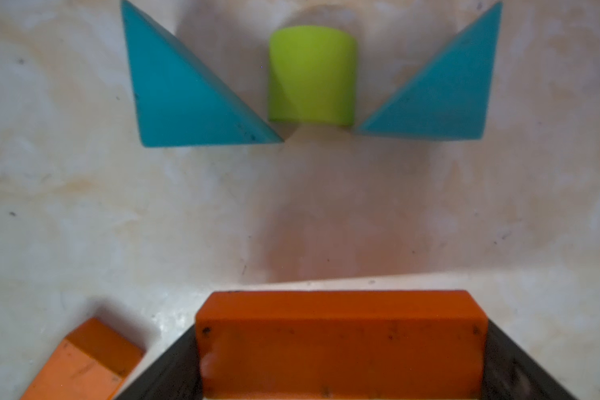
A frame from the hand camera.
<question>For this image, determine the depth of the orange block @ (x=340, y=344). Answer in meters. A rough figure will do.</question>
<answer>0.08 meters</answer>
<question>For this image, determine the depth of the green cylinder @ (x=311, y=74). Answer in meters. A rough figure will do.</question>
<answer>0.10 meters</answer>
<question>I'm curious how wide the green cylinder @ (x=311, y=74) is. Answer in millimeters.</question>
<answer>33 millimeters</answer>
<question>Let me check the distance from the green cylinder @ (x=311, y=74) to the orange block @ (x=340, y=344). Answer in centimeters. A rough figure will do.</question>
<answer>8 centimeters</answer>
